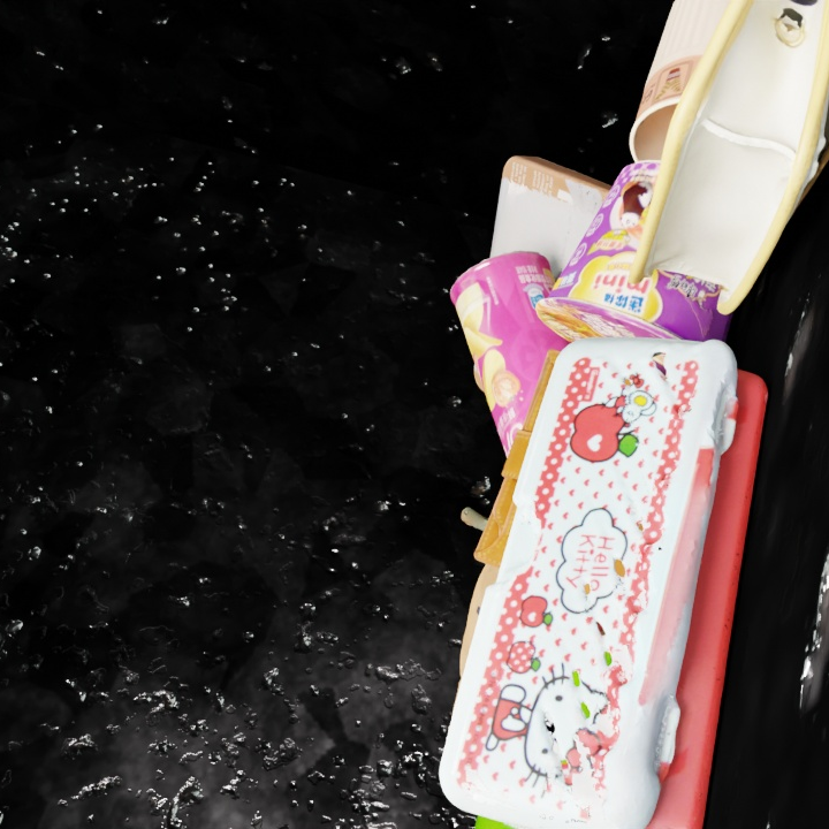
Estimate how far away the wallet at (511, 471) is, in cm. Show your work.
Endpoints: (556, 355), (474, 558)
Real span ≈ 12.2 cm
Apparent span = √((556 − 474)² + (558 − 355)²) = 219 px
Focal length ≈ 1060 px
Distance = focal length × real span / apparent span = 1060 × 12.2 / 219 = 59.1 cm
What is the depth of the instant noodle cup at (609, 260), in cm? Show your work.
Endpoints: (537, 316), (729, 317)
Real span ≈ 10.8 cm
Apparent span = √((729 − 537)² + (317 − 316)²) = 192 px
Distance = focal length × real span / apparent span = 1060 × 10.8 / 192 = 59.6 cm
